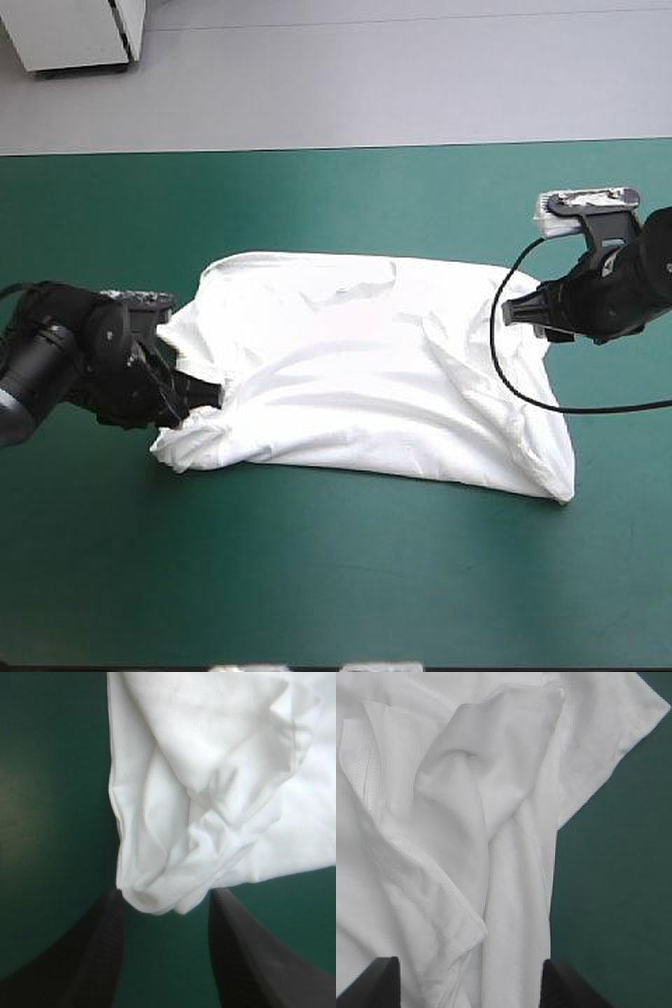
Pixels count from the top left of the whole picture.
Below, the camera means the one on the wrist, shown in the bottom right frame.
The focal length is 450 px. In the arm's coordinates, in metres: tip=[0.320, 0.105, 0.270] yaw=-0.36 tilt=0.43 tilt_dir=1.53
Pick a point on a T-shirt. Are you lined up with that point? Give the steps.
T-shirt: pixel (447, 855)
Where the gripper would land: (504, 933)
Error right in the image ≈ -0.040 m
Error up in the image ≈ 0.051 m
Image right, in the arm's axes = (cos(yaw), sin(yaw)) = (cos(-0.36), sin(-0.36)) = (0.936, -0.352)
Image up, in the arm's axes = (-sin(yaw), cos(yaw)) = (0.352, 0.936)
Move = error right × image right + error up × image up = -0.040 × (0.936, -0.352) + 0.051 × (0.352, 0.936) = (-0.019, 0.062) m
New position = tip + move = (0.320, 0.105) + (-0.019, 0.062) = (0.301, 0.167) m
Distance to move = √((-0.019)² + 0.062²) = 0.065 m
Lined up (within 0.02 m)? 0.065 ≥ 0.02, so no
